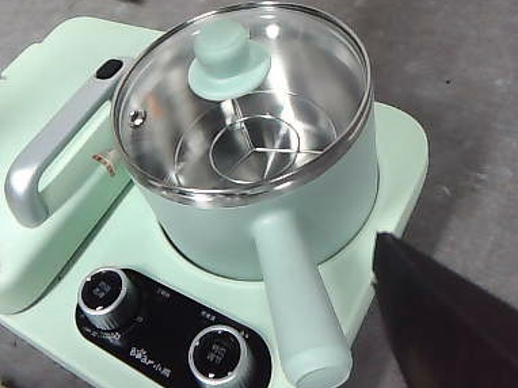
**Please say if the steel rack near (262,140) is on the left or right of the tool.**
Looks like right.

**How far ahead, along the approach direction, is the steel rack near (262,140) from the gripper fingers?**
About 24.2cm along the axis.

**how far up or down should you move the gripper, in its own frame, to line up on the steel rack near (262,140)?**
Go 8.4cm down.

